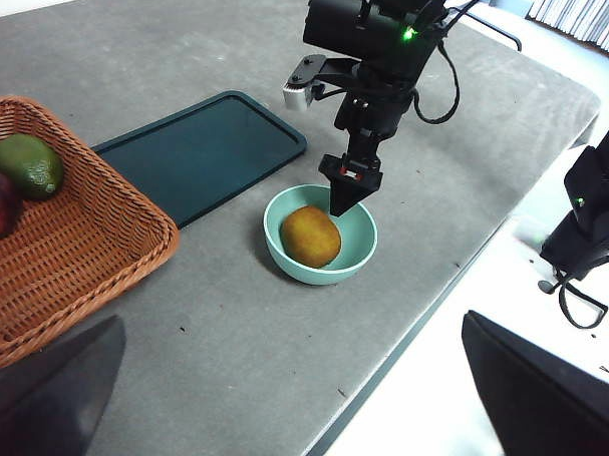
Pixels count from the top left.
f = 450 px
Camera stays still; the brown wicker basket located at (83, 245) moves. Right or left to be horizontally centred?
Right
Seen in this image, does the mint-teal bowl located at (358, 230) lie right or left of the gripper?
Right
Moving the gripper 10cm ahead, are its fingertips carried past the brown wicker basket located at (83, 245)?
No
